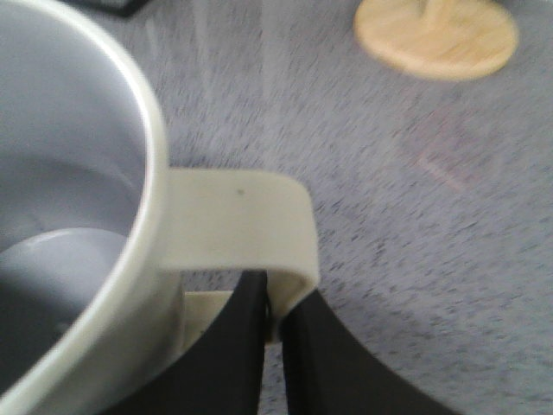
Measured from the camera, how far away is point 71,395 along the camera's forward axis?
0.067m

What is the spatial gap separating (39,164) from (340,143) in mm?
193

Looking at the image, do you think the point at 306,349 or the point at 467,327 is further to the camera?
the point at 467,327

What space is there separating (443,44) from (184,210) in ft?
1.083

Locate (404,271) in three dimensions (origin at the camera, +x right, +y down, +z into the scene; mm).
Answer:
(70, 40, 229)

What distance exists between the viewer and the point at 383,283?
22.5cm

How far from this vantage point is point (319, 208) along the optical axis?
25.3 centimetres

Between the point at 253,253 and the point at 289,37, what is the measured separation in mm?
322

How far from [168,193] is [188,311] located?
82 mm

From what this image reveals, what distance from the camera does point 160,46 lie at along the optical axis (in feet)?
1.158

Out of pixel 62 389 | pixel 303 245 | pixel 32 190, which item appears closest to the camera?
pixel 62 389

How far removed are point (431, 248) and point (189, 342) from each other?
0.152m

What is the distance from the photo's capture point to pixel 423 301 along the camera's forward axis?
21.9cm

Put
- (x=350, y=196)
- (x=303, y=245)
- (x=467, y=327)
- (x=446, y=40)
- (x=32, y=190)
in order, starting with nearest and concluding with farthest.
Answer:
1. (x=303, y=245)
2. (x=32, y=190)
3. (x=467, y=327)
4. (x=350, y=196)
5. (x=446, y=40)

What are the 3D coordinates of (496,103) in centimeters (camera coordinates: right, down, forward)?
(16.3, -6.9, 31.5)

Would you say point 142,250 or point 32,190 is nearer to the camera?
point 142,250

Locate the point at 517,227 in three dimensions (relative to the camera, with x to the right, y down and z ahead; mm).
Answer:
(141, 18, 249)

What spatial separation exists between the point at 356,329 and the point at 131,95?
0.166 m

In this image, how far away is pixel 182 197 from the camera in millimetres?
81

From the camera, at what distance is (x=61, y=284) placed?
160mm

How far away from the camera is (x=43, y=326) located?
6.14 inches

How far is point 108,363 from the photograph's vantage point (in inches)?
2.96

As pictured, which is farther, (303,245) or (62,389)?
(303,245)
